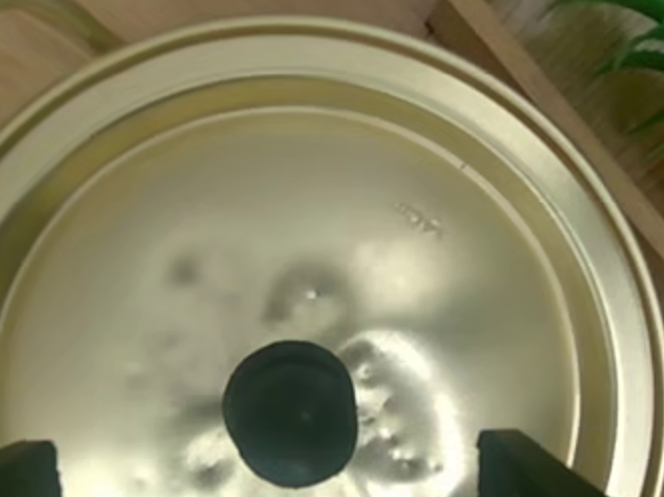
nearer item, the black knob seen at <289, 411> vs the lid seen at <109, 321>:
the black knob
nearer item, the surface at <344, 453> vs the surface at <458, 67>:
the surface at <344, 453>
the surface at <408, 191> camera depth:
0.178 meters
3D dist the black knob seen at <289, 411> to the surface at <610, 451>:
0.082 meters
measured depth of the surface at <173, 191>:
0.176 meters
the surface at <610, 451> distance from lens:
0.177 meters
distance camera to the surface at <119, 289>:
0.174 meters
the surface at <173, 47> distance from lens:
0.172 meters
